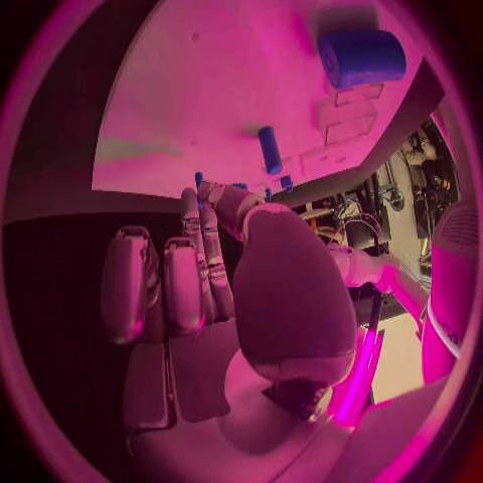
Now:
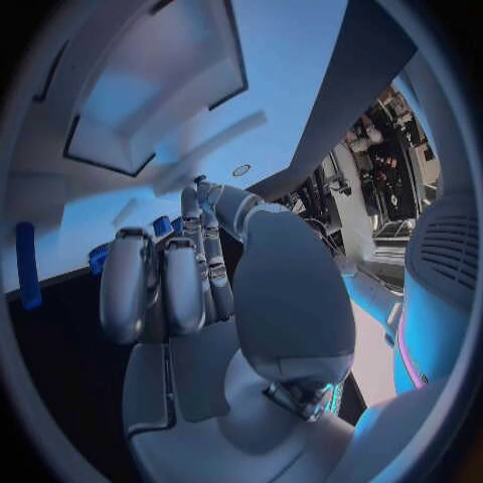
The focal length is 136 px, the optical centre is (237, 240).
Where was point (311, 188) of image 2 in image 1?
[369, 192]
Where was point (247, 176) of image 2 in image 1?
[337, 165]
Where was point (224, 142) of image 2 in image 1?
[344, 143]
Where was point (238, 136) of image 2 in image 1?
[349, 142]
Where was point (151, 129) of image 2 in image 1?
[341, 133]
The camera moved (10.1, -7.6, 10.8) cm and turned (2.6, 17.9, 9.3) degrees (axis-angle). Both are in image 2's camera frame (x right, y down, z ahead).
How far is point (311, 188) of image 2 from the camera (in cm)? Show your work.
Match in image 1: (369, 192)
Lens distortion: too large to triangulate
Estimated depth ≈ 50.9 cm
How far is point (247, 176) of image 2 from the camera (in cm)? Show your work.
Match in image 1: (337, 165)
Lens distortion: too large to triangulate
Estimated depth ≈ 18.9 cm
